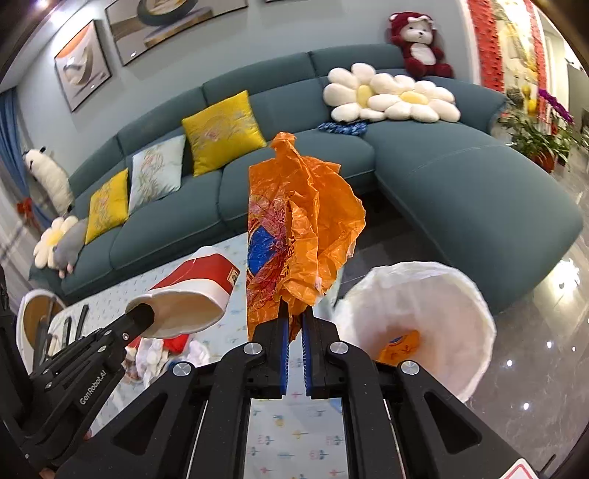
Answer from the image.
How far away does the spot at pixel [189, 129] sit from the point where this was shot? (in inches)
43.9 inches from the camera.
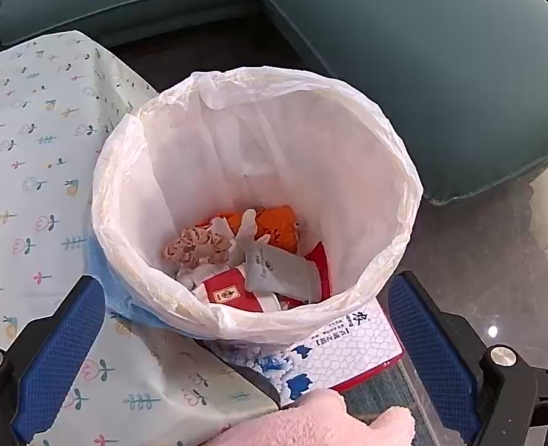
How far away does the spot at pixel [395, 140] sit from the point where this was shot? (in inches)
12.2 inches from the camera.
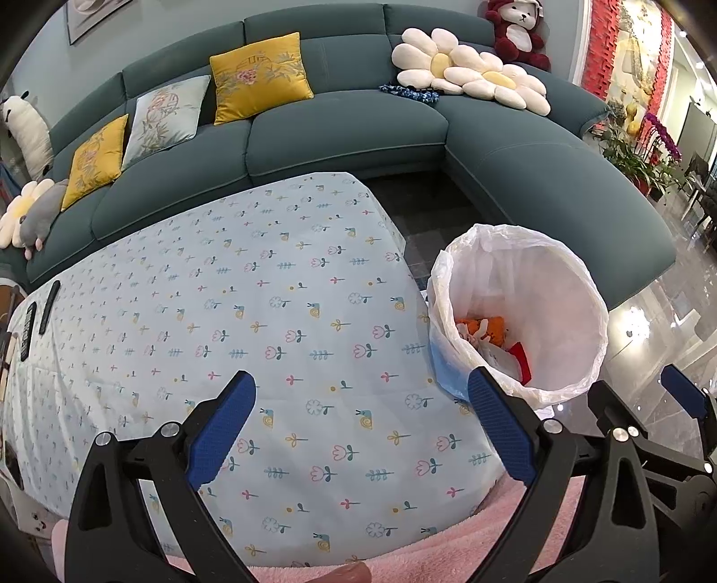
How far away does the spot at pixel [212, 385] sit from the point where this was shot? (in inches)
10.6 inches from the camera.
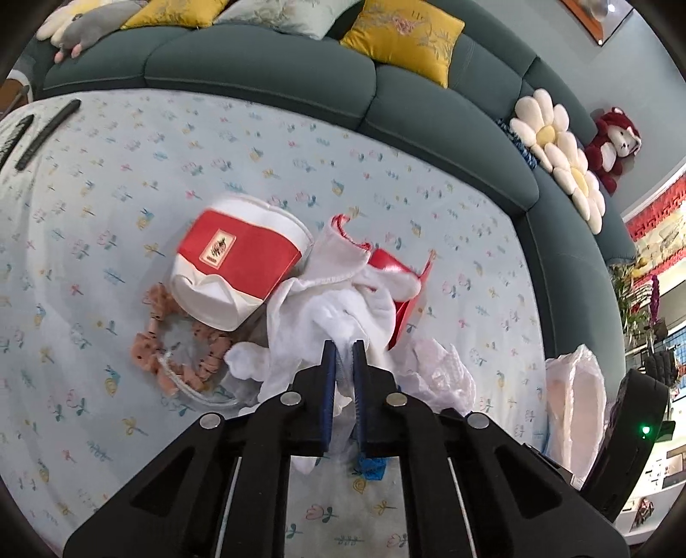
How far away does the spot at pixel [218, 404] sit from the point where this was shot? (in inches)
5.7 inches from the camera.
